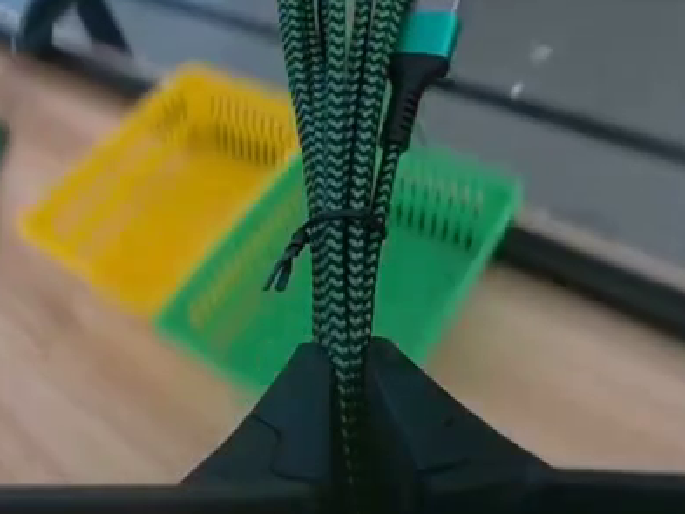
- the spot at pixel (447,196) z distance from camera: 11.9 in
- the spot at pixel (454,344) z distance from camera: 11.5 in
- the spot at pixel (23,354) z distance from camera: 12.3 in
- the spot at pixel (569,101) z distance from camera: 61.6 in
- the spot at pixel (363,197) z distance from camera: 4.1 in
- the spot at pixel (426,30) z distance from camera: 4.5 in
